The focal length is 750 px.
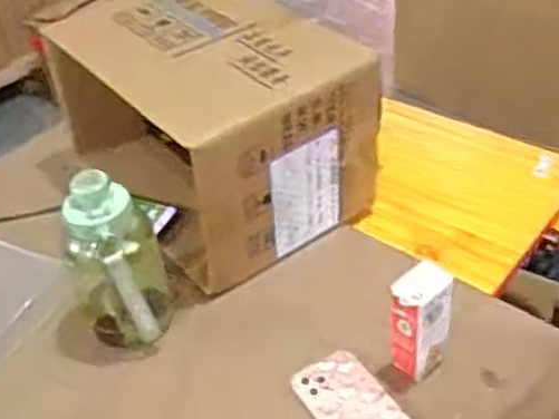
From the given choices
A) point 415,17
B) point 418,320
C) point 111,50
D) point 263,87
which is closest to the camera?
point 418,320

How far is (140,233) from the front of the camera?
2.741 ft

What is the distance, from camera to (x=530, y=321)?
0.859 meters

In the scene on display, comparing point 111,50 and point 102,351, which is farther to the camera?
point 111,50

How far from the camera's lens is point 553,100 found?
202.1 centimetres

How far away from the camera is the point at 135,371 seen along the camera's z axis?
0.867 m

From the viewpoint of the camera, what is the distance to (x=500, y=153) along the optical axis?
113.7 cm

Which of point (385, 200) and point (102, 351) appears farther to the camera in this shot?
point (385, 200)

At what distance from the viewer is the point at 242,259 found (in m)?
0.932

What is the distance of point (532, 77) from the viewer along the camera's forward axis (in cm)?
206.7

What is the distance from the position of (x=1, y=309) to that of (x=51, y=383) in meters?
0.293

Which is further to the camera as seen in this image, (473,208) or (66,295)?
(473,208)

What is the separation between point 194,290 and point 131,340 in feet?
0.385

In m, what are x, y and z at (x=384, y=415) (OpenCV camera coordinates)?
(0.110, 0.215, 0.789)

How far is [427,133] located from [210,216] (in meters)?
0.466

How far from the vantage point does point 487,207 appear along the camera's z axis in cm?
104.3

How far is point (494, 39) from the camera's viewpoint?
2.139 meters

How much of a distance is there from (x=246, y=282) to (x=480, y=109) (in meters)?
1.498

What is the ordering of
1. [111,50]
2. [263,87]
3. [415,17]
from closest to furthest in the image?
[263,87], [111,50], [415,17]

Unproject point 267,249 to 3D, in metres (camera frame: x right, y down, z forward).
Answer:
(-0.015, 0.050, 0.950)

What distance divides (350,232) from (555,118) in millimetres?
1251

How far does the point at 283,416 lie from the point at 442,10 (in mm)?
1740

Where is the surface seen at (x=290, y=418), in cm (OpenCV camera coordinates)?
(1.2, 22.6, 81.4)
